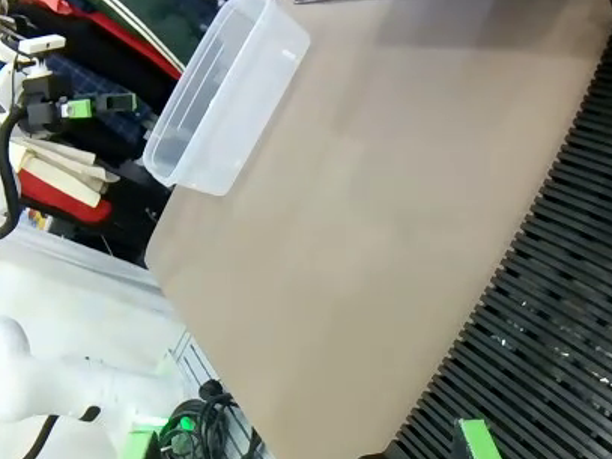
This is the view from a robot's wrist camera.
Seen from the camera, of the spot at column 86, row 205 and the spot at column 176, row 212 the further one is the spot at column 86, row 205.
The distance from the camera to the spot at column 45, row 252 comes out to 200.4 centimeters.
The spot at column 569, row 379 appears at a camera distance of 31.7 centimeters.
Comparing how far the spot at column 390, row 297 and the spot at column 80, row 140 are from the camera, the farther is the spot at column 80, row 140.
